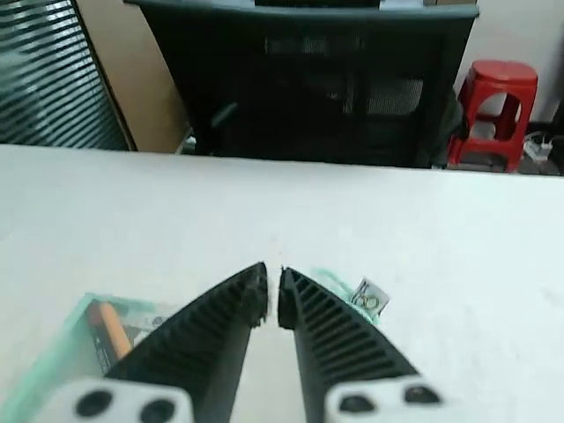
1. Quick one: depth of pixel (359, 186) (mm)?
Roughly 492 millimeters from the viewpoint.
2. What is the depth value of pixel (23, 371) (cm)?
About 30 centimeters from the camera.
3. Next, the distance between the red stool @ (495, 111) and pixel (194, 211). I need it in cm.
183 centimeters
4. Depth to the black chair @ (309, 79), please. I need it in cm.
Looks like 62 centimeters.
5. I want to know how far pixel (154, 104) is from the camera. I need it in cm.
Somewhere near 150 centimeters.
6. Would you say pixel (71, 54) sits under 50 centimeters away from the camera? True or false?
False
